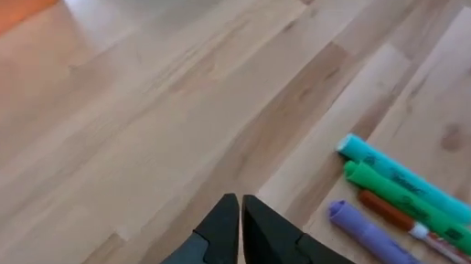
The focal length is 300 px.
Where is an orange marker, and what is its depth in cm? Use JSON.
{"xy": [382, 207], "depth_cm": 23.5}
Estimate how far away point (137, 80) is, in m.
0.25
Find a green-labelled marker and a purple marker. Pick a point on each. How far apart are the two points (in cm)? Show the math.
Green-labelled marker: pixel (362, 175), depth ≈ 23.7 cm
Purple marker: pixel (346, 216), depth ≈ 22.2 cm
Gap across the image ≈ 3.5 cm
Depth gap = 23.7 - 22.2 = 1.5 cm
Distance = √(gap across the image² + depth gap²) = √(3.5² + 1.5²) = 3.8 cm
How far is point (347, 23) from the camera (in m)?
0.32
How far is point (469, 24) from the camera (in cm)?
35.7
